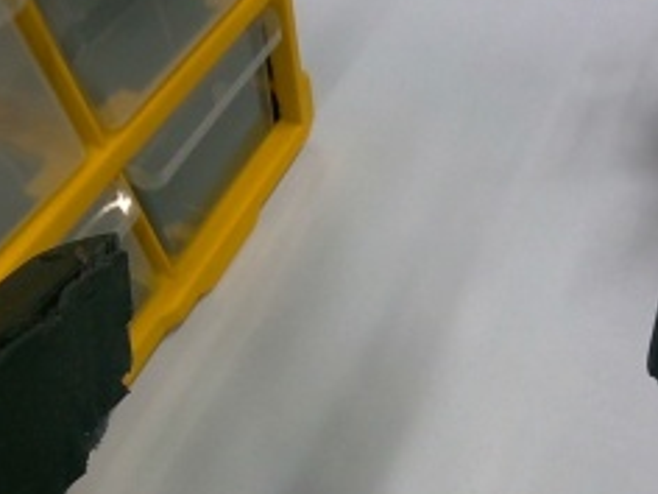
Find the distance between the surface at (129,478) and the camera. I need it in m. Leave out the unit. 0.278
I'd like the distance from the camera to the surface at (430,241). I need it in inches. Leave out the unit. 13.4
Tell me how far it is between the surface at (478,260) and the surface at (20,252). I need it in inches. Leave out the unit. 8.9
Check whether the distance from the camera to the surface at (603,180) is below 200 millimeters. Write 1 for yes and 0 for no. 0
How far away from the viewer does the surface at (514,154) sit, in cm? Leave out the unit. 37.3
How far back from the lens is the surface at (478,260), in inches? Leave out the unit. 13.1
